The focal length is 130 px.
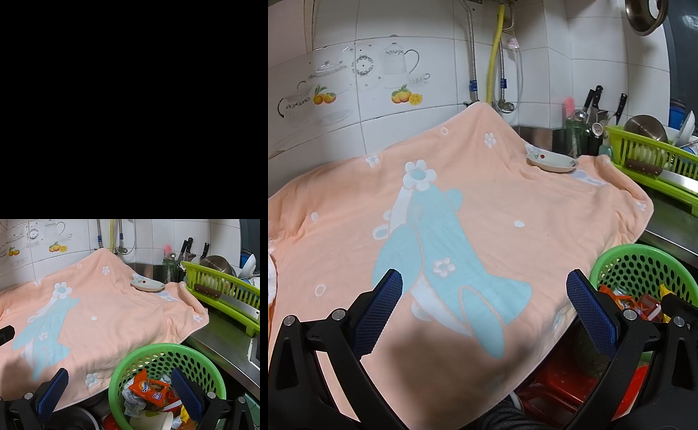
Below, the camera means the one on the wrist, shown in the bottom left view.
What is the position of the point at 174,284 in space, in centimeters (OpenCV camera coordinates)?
(23.1, -20.8, 61.5)

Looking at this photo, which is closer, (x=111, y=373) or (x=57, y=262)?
(x=111, y=373)

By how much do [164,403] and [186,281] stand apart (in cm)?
55.9

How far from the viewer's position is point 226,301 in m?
0.369

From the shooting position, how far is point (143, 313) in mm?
399

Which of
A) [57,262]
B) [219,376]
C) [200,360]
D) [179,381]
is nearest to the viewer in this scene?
[179,381]

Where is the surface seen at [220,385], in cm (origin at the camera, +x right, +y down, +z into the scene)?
(21.8, 13.7, 22.0)

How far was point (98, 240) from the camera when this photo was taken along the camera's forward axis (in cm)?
59.0

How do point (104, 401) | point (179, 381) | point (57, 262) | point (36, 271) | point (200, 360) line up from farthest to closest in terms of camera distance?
1. point (104, 401)
2. point (57, 262)
3. point (36, 271)
4. point (200, 360)
5. point (179, 381)

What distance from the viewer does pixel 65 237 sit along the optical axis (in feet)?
1.607

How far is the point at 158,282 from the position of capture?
2.242ft

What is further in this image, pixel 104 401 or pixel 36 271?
pixel 104 401

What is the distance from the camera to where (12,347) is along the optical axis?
25.7 cm

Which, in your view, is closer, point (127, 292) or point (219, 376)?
point (219, 376)

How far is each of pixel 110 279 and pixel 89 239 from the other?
0.281 metres

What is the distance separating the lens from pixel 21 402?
4.4cm

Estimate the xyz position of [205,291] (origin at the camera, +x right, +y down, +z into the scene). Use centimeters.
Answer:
(29.2, -13.0, 42.3)

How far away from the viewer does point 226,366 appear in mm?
249

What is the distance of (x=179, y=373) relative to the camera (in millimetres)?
96

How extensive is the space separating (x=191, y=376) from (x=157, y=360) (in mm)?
120

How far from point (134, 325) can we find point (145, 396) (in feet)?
0.612

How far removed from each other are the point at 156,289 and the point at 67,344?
0.465 meters

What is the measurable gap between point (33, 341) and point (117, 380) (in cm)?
26.4
